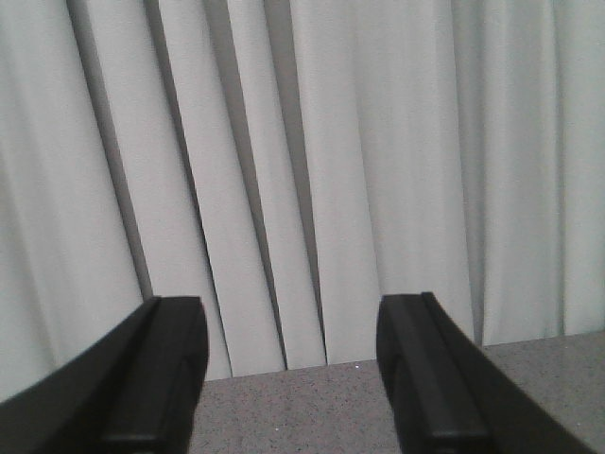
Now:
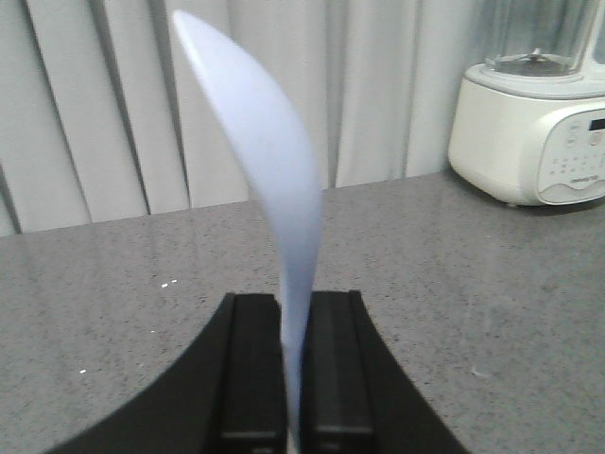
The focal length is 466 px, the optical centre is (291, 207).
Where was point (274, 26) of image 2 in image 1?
[413, 187]
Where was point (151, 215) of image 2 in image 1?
[288, 370]
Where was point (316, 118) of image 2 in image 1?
[458, 273]
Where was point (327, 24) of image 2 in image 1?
[467, 181]
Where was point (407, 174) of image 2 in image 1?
[567, 332]
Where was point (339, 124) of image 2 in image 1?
[484, 277]
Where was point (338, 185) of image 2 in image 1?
[486, 343]
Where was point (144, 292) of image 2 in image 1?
out of view
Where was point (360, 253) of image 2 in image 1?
hidden
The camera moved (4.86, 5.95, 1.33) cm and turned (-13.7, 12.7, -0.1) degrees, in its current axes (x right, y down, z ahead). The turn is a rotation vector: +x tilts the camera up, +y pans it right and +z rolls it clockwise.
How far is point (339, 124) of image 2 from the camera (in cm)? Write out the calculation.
Same point in image 1: (484, 277)
Lens distortion: small
Corrected for the turn = (484, 277) rotated by (13.7, -12.7, 0.1) degrees = (370, 164)
Disparity in y = 164 - 124 = 40 px
Pixels from centre = 164 - 207 = -43 px
Depth = (focal length * move down - pixels from centre * move ahead) / disparity = (466 * 5.95 - (-43) * 1.33) / 40 = (2772.7 - (-57.19)) / 40 = 2829.89 / 40 = 70.7 cm
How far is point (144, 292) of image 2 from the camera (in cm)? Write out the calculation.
Same point in image 1: out of view, so can't triangulate
Depth by eye: about 53.9 cm
